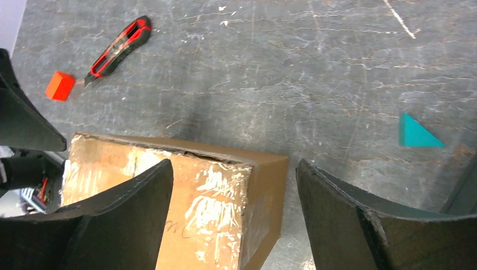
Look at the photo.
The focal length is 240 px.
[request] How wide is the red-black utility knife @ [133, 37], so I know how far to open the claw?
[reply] Around 3.1 cm
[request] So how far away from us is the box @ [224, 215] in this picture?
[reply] Around 17.7 cm
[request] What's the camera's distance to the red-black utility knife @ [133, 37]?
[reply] Around 40.5 cm
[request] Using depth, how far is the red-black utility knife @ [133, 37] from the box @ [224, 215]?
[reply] Around 35.8 cm
